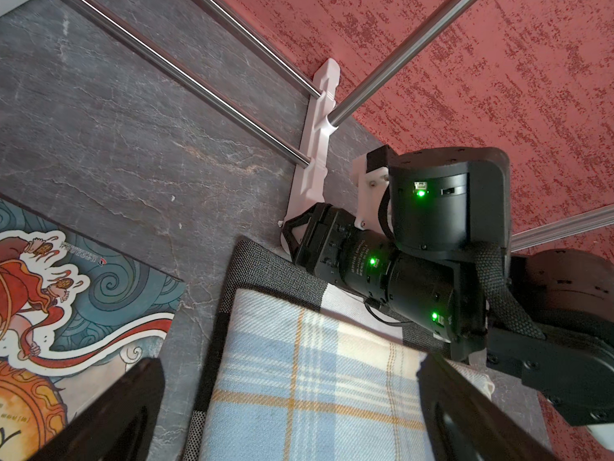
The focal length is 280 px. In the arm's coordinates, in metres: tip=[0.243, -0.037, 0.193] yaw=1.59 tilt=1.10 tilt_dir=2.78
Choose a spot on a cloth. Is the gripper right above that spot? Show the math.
Cloth: at (315, 394)
Going straight down, the gripper lands at: (154, 372)
Gap right in the picture ≈ 0.150 m
Gap up in the picture ≈ -0.018 m
Picture right, in the arm's axes = (cos(yaw), sin(yaw)) = (cos(1.59), sin(1.59)) = (-0.019, 1.000)
Picture up, in the arm's axes = (-sin(yaw), cos(yaw)) = (-1.000, -0.019)
Move = gap right × picture right + gap up × picture up = 0.150 × (-0.019, 1.000) + (-0.018) × (-1.000, -0.019) = (0.015, 0.150) m
New position = tip + move = (0.243, -0.037) + (0.015, 0.150) = (0.258, 0.113) m
Length of the move = √(0.015² + 0.150²) = 0.151 m
Lined up (within 0.02 m)? 0.151 ≥ 0.02, so no
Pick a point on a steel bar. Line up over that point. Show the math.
Steel bar: at (125, 32)
Going straight down, the gripper lands at: (154, 372)
Gap right in the picture ≈ -0.104 m
Gap up in the picture ≈ 0.325 m
Picture right, in the arm's axes = (cos(yaw), sin(yaw)) = (cos(1.59), sin(1.59)) = (-0.019, 1.000)
Picture up, in the arm's axes = (-sin(yaw), cos(yaw)) = (-1.000, -0.019)
Move = gap right × picture right + gap up × picture up = -0.104 × (-0.019, 1.000) + 0.325 × (-1.000, -0.019) = (-0.323, -0.110) m
New position = tip + move = (0.243, -0.037) + (-0.323, -0.110) = (-0.080, -0.147) m
Length of the move = √((-0.323)² + (-0.110)²) = 0.341 m
Lined up before moving (within 0.02 m)? 0.341 ≥ 0.02, so no
